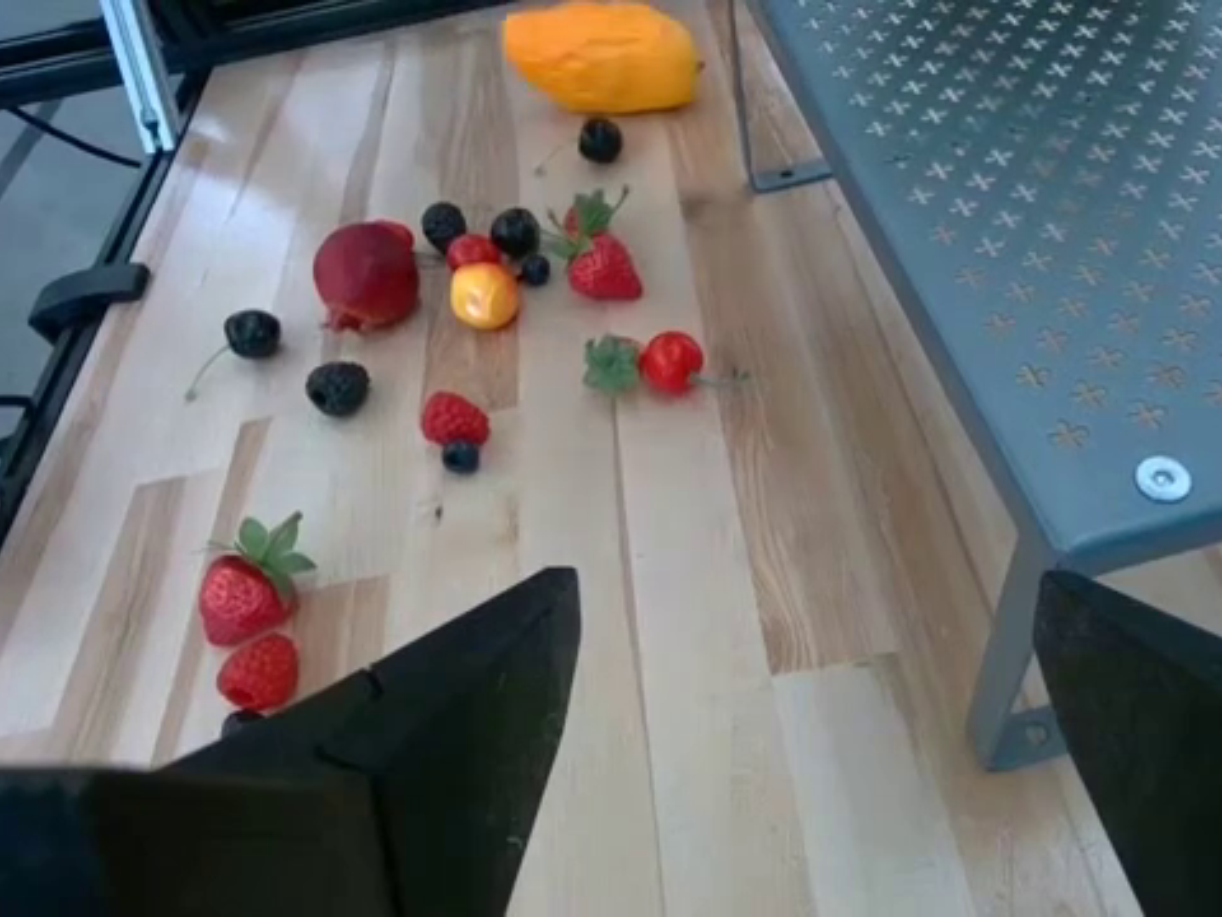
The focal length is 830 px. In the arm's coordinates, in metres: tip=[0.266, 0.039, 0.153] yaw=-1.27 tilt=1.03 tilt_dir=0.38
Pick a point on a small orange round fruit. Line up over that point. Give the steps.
Small orange round fruit: pixel (484, 301)
Where the gripper would land: (849, 878)
Error right in the picture ≈ -0.147 m
Error up in the picture ≈ 0.239 m
Picture right, in the arm's axes = (cos(yaw), sin(yaw)) = (cos(-1.27), sin(-1.27)) = (0.296, -0.955)
Picture up, in the arm's axes = (-sin(yaw), cos(yaw)) = (0.955, 0.296)
Move = error right · picture right + error up · picture up = -0.147 · (0.296, -0.955) + 0.239 · (0.955, 0.296) = (0.185, 0.211) m
Goal = tip + move = (0.266, 0.039) + (0.185, 0.211) = (0.451, 0.250) m
Length of the move = √(0.185² + 0.211²) = 0.281 m
Lined up already (within 0.02 m)? 0.281 ≥ 0.02, so no
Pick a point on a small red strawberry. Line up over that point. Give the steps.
Small red strawberry: pixel (472, 250)
Where the gripper would land: (849, 878)
Error right in the picture ≈ -0.159 m
Error up in the picture ≈ 0.276 m
Picture right, in the arm's axes = (cos(yaw), sin(yaw)) = (cos(-1.27), sin(-1.27)) = (0.296, -0.955)
Picture up, in the arm's axes = (-sin(yaw), cos(yaw)) = (0.955, 0.296)
Move = error right · picture right + error up · picture up = -0.159 · (0.296, -0.955) + 0.276 · (0.955, 0.296) = (0.217, 0.234) m
Goal = tip + move = (0.266, 0.039) + (0.217, 0.234) = (0.483, 0.273) m
Length of the move = √(0.217² + 0.234²) = 0.319 m
Lined up already (within 0.02 m)? 0.319 ≥ 0.02, so no
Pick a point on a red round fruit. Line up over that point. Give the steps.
Red round fruit: pixel (670, 357)
Where the gripper would land: (849, 878)
Error right in the picture ≈ -0.058 m
Error up in the picture ≈ 0.195 m
Picture right, in the arm's axes = (cos(yaw), sin(yaw)) = (cos(-1.27), sin(-1.27)) = (0.296, -0.955)
Picture up, in the arm's axes = (-sin(yaw), cos(yaw)) = (0.955, 0.296)
Move = error right · picture right + error up · picture up = -0.058 · (0.296, -0.955) + 0.195 · (0.955, 0.296) = (0.169, 0.113) m
Goal = tip + move = (0.266, 0.039) + (0.169, 0.113) = (0.435, 0.152) m
Length of the move = √(0.169² + 0.113²) = 0.203 m
Lined up already (within 0.02 m)? 0.203 ≥ 0.02, so no
